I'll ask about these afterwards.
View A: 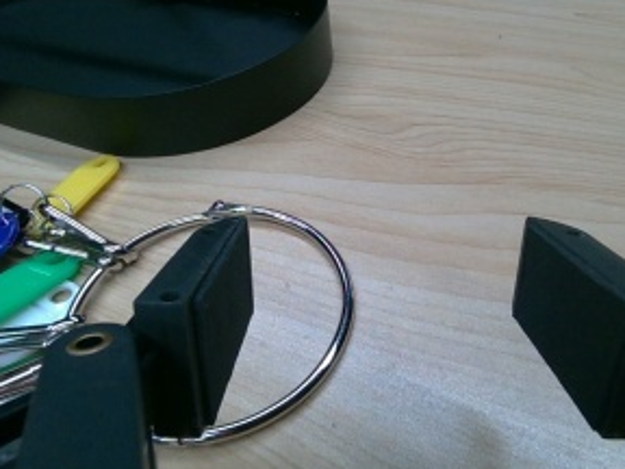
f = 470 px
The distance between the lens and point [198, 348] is 0.072 metres.
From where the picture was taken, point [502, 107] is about 0.208 metres away.
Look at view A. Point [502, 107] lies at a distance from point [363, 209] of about 0.089 metres.
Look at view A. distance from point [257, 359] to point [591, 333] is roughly 0.092 metres
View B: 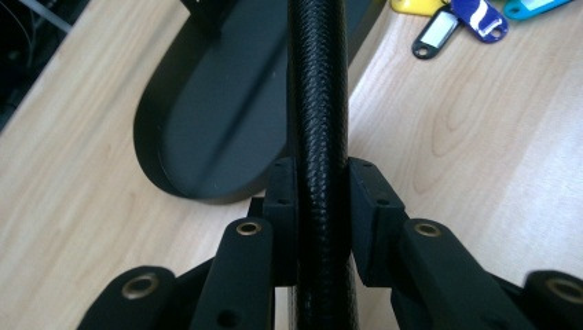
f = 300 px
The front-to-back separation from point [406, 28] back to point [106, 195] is 0.048 metres.
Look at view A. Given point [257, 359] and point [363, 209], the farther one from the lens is point [363, 209].
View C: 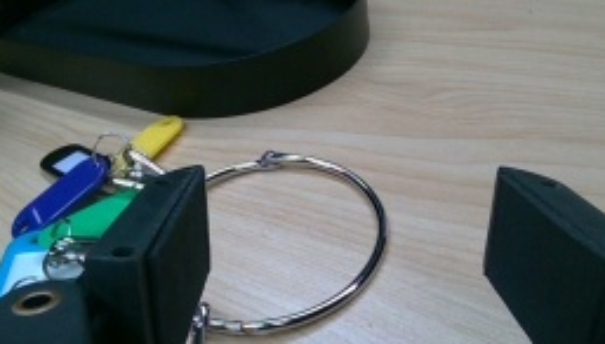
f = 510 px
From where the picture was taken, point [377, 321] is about 0.155 metres away.
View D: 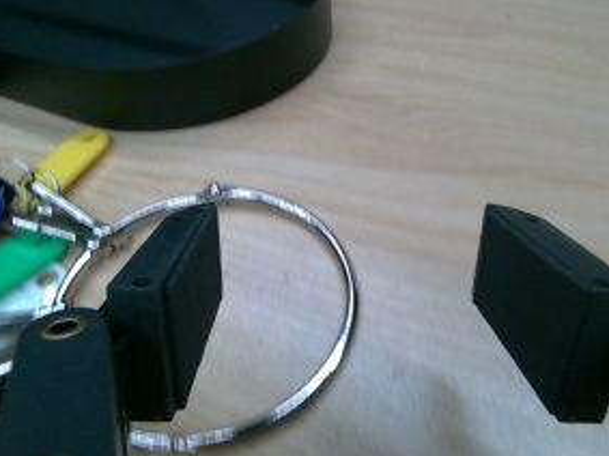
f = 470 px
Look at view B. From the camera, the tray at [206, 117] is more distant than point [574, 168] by 0.095 metres.
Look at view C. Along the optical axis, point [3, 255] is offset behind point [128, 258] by 0.120 metres.
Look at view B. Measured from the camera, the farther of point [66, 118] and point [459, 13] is point [66, 118].
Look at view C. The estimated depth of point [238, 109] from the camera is 0.253 metres.
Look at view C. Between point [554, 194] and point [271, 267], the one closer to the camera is point [554, 194].
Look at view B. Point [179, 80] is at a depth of 0.293 metres.
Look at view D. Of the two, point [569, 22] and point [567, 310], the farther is point [569, 22].
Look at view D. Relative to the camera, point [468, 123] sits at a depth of 0.186 metres.
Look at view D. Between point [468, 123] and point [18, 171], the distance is 0.180 metres.
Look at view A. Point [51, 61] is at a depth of 0.286 metres.
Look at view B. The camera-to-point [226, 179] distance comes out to 0.257 metres.
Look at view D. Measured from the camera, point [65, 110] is 0.201 metres away.
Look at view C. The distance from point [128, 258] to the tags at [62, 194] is 0.164 metres.
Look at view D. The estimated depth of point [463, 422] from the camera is 0.114 metres.
